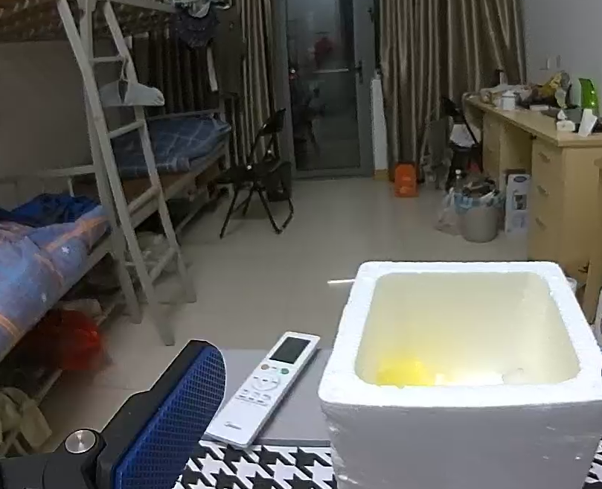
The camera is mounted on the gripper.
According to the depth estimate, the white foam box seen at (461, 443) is 0.24 metres from the camera.
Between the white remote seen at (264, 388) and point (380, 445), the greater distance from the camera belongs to the white remote seen at (264, 388).
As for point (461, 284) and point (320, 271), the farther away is point (320, 271).
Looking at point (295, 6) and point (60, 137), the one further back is point (295, 6).
